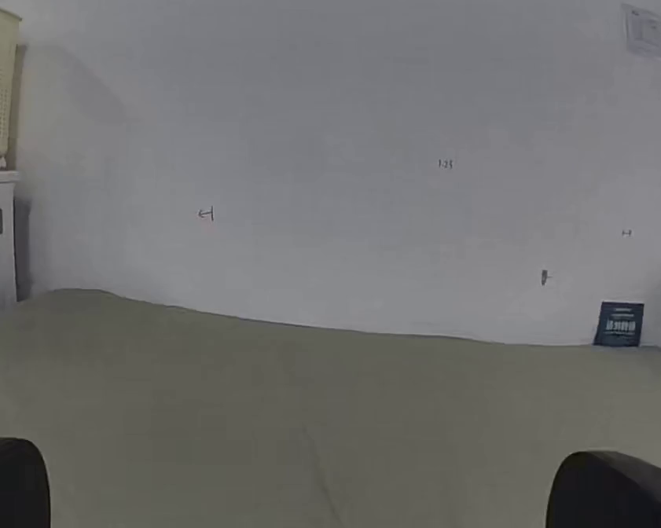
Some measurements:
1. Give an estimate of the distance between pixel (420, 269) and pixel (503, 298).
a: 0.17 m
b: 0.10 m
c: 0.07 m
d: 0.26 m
d
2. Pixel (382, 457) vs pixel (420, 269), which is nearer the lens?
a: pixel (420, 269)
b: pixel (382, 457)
b
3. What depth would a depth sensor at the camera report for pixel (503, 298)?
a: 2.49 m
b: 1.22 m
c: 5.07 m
b
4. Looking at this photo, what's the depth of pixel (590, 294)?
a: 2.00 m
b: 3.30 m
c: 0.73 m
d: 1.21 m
d
